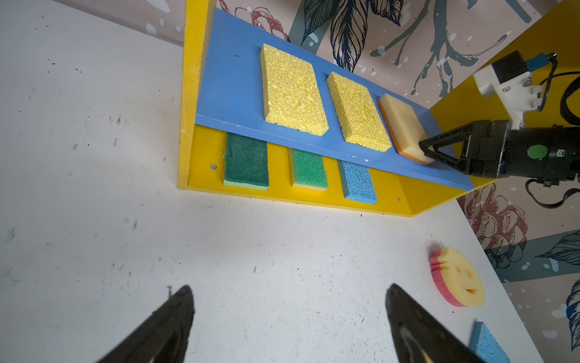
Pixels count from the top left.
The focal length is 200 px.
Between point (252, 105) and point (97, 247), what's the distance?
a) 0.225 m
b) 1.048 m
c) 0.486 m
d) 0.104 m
a
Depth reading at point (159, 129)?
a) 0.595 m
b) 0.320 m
b
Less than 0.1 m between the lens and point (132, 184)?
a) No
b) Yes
a
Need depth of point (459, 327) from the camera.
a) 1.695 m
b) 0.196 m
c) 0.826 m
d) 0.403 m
d
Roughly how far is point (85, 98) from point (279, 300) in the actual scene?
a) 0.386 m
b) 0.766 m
a
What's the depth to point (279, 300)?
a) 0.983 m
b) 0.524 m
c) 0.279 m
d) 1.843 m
c
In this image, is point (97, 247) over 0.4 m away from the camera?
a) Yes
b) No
b
